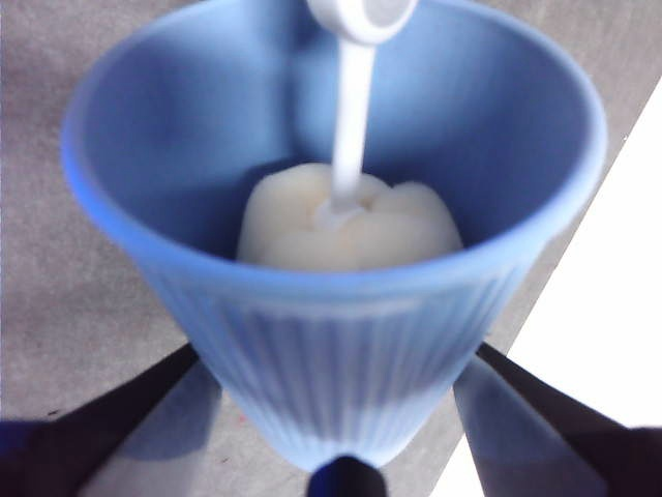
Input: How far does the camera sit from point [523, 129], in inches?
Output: 3.3 in
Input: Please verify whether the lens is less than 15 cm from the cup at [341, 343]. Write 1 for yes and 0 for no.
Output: 1
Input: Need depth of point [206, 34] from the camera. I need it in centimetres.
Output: 9.0 cm
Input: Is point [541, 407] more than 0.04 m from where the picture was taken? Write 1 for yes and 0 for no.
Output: 1
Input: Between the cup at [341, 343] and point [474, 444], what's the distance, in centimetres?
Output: 6.9 cm
